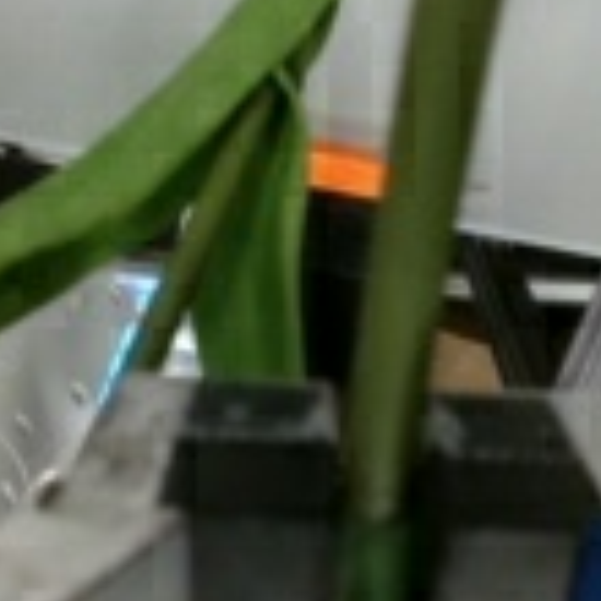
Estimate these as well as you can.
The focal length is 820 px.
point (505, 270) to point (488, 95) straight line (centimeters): 74
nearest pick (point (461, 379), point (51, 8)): point (51, 8)
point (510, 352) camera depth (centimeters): 87
